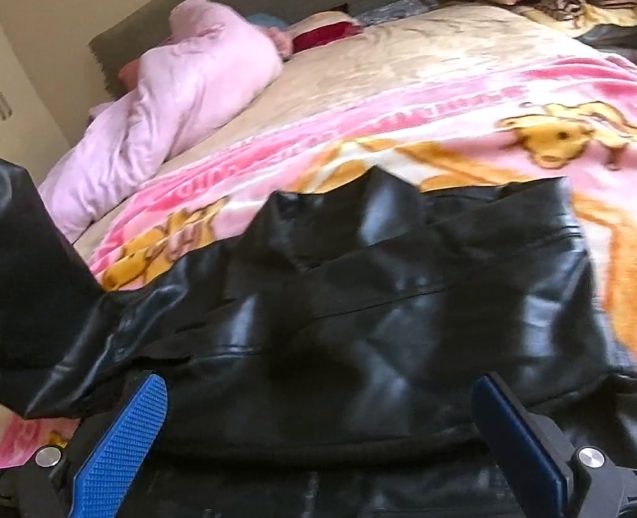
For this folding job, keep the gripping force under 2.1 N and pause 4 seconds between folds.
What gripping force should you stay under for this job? 2.1 N
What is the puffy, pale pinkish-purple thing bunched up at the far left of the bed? A rumpled duvet
What's the distance to the point near (x=385, y=323) from the camera position in centimeters? Approximately 25.3 centimeters.
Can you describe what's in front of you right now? A shiny black leather-look garment is spread out in front of my gripper, on a bed. Under and beyond it are a pink blanket with yellow cartoon animals and a beige bed cover. Further back, a rumpled lilac duvet lies near the headboard with some pillows.
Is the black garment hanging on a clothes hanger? No, it's lying on the bed.
which is nearer, the spot at pixel (x=226, y=423) or the point near (x=198, y=75) The spot at pixel (x=226, y=423).
